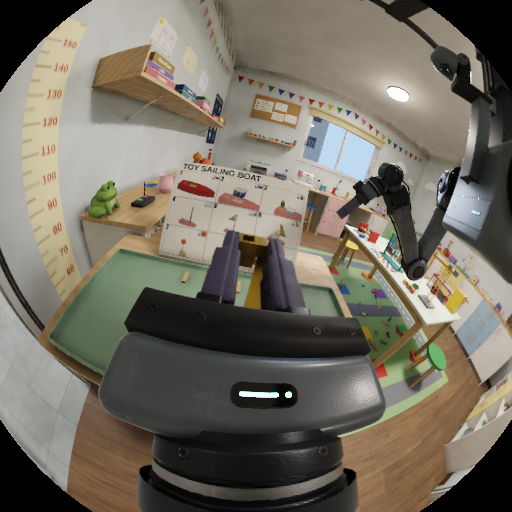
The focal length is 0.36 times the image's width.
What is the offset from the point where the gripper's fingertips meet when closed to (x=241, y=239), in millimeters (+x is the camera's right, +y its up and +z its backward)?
(-8, 8, 7)

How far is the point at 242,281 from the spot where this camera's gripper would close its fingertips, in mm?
353

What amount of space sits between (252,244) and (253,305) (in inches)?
3.11

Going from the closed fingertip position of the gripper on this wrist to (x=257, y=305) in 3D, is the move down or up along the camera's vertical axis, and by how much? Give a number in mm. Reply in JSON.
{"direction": "down", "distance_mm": 59}

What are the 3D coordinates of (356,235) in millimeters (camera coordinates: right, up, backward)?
(1032, 211, -1678)

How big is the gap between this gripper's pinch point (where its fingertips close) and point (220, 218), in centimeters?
39.4

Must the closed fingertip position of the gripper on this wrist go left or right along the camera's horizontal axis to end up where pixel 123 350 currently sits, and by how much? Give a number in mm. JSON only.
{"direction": "left", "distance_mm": 35}

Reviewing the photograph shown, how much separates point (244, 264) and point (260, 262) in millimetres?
15

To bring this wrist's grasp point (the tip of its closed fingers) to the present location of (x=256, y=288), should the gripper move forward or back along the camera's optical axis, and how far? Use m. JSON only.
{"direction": "forward", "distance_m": 0.026}

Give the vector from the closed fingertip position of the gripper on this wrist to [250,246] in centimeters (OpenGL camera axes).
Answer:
(-0.1, 0.2, 0.7)

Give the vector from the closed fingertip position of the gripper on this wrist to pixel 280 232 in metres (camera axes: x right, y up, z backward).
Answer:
(0.077, 0.065, -0.388)

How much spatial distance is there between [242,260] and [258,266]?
0.019 metres

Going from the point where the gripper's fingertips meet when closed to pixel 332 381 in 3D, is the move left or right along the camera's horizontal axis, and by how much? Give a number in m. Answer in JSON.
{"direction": "right", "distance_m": 0.028}

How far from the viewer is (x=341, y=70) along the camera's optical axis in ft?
4.381

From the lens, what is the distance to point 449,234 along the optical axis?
2119 mm

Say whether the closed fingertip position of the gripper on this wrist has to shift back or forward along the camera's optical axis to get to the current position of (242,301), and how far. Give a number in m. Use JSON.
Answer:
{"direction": "forward", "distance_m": 0.281}

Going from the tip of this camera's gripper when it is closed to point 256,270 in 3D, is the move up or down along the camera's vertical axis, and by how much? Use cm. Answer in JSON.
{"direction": "down", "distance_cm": 1.9}

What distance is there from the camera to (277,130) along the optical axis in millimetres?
2632

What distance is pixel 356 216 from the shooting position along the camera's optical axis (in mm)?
3333

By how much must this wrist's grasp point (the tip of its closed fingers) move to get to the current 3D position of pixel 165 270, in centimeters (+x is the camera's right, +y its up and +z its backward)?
(-24.1, -4.5, -30.0)
